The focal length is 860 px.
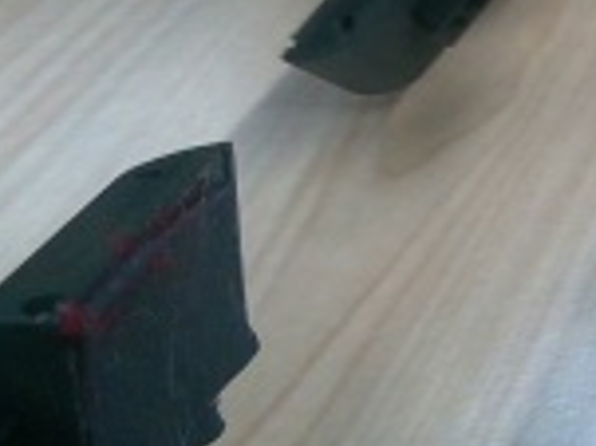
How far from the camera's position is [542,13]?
183 mm

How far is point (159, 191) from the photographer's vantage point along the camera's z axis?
87 mm

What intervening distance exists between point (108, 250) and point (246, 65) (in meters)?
0.098

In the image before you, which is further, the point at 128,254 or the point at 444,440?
the point at 444,440

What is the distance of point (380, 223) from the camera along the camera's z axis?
5.94 inches

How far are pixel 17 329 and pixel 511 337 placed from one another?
0.298 ft

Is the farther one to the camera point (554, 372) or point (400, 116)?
point (400, 116)

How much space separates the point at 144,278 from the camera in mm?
77

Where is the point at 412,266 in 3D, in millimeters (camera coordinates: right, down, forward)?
(20, 7, 147)

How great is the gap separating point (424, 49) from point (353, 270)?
3.9 cm

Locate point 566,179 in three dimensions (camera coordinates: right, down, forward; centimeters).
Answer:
(5.1, -0.8, 15.8)

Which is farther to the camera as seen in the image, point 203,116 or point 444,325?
point 203,116

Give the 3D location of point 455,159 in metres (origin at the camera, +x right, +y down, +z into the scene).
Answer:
(0.030, -0.012, 0.159)

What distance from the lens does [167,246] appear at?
0.267 ft

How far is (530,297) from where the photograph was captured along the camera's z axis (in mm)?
144

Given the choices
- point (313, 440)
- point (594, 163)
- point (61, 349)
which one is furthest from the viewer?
point (594, 163)

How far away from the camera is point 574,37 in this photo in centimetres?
17.9

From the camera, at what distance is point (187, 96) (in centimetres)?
16.4

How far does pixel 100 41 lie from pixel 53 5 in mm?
13

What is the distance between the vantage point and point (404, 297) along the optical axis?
14.3 centimetres

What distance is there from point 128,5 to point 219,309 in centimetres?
10.1

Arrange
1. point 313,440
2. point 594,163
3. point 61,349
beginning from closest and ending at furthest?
point 61,349, point 313,440, point 594,163

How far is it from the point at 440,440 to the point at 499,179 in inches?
2.03
